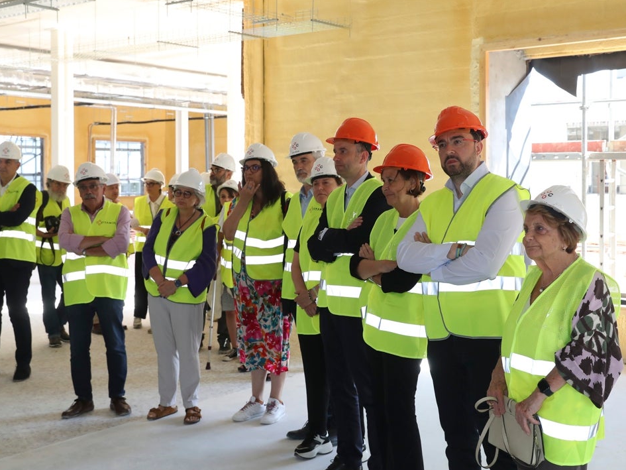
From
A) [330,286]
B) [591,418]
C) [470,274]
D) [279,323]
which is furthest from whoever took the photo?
[279,323]

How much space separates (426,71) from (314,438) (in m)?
4.09

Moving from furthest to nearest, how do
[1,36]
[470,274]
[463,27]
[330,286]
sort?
[1,36], [463,27], [330,286], [470,274]

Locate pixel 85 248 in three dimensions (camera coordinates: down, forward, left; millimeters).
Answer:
(90, 5192, 1529)

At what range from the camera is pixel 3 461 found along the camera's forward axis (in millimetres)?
4388

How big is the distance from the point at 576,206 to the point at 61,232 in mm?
3863

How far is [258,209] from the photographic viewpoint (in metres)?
4.95

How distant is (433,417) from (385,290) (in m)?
2.20

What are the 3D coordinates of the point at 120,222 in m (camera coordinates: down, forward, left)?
(-0.09, 5.35, 1.34)

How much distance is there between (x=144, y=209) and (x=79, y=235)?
3.33 meters

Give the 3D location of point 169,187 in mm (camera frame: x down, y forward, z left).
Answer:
(-378, 6115, 1136)

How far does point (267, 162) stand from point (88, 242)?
1359mm

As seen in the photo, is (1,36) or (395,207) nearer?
(395,207)

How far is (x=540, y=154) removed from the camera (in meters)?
10.0

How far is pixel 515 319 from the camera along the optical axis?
2490 mm

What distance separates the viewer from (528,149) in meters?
7.59

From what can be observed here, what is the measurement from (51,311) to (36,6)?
2.91m

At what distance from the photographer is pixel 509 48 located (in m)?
6.73

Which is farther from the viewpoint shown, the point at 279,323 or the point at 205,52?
the point at 205,52

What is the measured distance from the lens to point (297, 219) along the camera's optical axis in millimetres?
4648

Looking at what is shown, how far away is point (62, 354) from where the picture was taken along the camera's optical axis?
23.8 feet

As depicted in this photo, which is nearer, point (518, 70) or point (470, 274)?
point (470, 274)

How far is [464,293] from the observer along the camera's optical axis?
3009 mm
